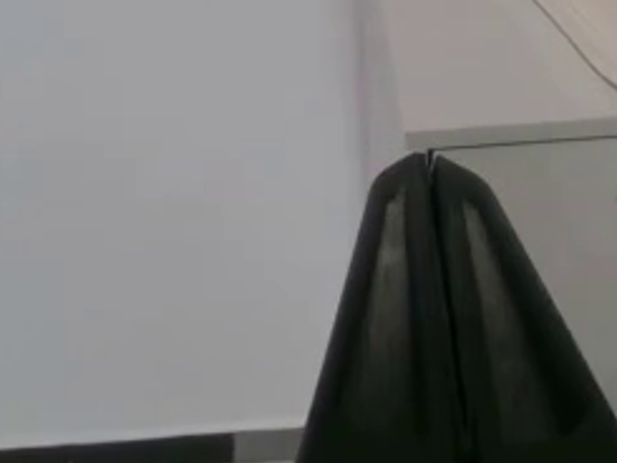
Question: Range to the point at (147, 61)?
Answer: 65.5 cm.

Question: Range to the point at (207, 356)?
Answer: 92.7 cm.

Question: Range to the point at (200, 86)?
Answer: 67.1 cm.

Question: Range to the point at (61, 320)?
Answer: 87.4 cm.

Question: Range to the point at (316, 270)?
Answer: 83.2 cm.

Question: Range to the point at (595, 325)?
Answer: 43.2 cm.

